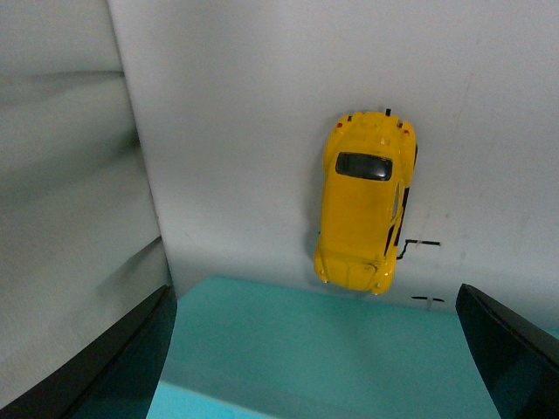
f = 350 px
> How far laterally do the gripper fingers have to travel to be aligned with the toy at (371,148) in millimeters?
right by 36
> For the toy, give the up-or-down offset from the gripper's boresight in the wrist image. (in millimeters)
up by 13
> Distance the end effector must still advance to draw level with the toy in millimeters? Digits only.
84
